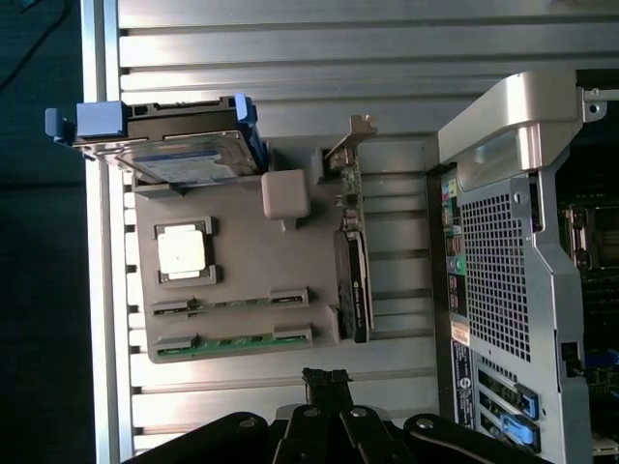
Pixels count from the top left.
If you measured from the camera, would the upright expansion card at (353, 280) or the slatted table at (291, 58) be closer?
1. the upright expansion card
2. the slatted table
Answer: 1
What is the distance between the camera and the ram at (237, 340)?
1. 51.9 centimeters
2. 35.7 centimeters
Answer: 2
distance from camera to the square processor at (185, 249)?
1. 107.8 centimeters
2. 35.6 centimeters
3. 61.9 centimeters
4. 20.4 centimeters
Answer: 2
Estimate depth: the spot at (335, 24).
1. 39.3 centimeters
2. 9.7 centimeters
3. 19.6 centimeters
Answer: 1
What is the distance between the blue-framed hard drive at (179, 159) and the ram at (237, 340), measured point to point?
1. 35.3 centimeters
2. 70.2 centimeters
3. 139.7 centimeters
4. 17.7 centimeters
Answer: 4
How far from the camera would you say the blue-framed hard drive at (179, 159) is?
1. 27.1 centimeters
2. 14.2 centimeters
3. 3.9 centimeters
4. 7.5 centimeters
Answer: 1
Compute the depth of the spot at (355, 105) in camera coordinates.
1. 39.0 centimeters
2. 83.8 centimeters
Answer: 1
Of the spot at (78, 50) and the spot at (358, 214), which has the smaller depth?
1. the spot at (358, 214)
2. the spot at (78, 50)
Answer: 1
